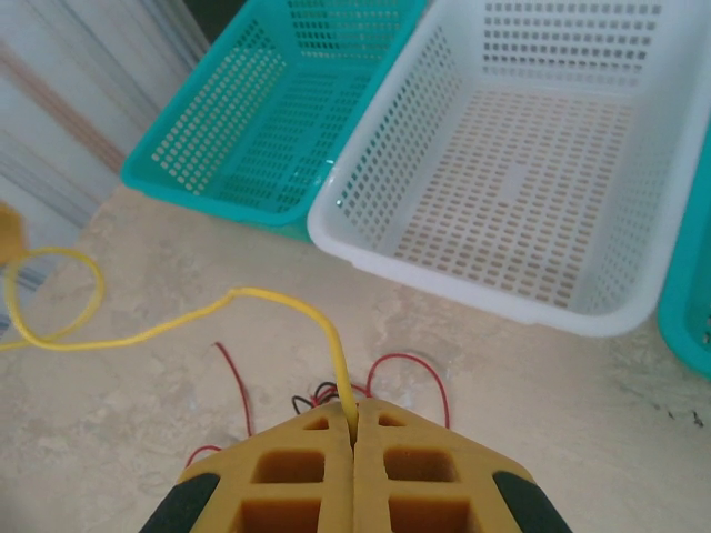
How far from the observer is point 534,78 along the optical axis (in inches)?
19.59

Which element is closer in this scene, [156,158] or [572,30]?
[572,30]

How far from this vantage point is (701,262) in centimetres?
36.1

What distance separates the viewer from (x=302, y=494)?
0.059 m

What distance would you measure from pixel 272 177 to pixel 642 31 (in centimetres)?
42.5

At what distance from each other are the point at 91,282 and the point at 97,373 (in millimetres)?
137

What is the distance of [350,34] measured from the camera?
59.3cm

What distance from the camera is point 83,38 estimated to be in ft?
2.080

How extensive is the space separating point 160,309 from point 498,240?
1.285ft

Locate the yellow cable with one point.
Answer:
(233, 294)

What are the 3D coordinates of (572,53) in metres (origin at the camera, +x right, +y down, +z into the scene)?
(0.234, -0.223, 0.461)

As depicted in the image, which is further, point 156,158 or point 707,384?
point 156,158

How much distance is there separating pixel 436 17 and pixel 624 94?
21.6 centimetres

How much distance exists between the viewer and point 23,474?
46.9cm

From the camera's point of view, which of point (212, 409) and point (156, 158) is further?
point (156, 158)

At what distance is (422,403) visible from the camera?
0.383m

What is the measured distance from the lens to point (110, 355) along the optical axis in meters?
0.511

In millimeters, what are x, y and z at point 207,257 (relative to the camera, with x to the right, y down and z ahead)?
(-180, -8, 540)
